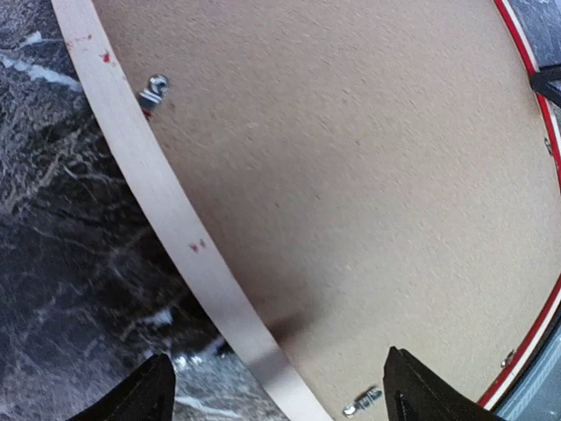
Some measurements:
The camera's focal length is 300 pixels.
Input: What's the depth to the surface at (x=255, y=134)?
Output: About 11.3 centimeters.
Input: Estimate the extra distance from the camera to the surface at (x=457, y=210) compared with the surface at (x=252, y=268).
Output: That's about 3.4 centimeters.
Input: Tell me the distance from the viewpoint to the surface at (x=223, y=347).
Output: 12.2 centimeters.
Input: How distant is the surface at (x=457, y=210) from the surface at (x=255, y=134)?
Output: 12.0 centimeters or so.
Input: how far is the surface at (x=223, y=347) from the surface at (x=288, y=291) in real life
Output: roughly 3.9 centimeters
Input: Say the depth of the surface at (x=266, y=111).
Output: I'd say 11.4 centimeters.
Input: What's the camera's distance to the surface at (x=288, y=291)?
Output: Its depth is about 11.9 centimeters.
